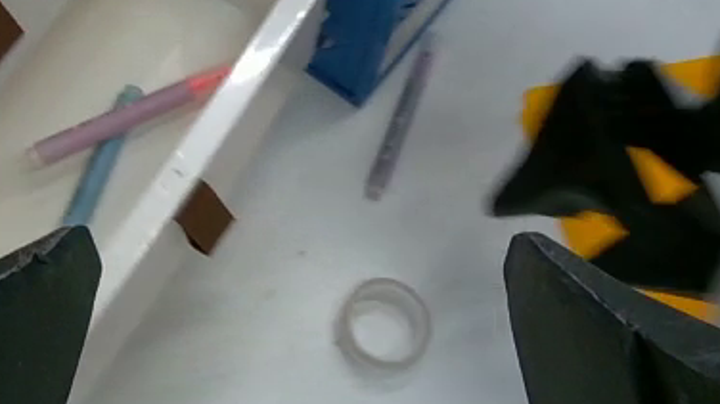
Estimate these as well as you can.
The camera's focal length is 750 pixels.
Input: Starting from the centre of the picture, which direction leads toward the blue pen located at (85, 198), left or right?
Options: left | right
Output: left
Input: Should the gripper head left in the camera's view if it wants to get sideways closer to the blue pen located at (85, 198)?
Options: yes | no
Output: yes
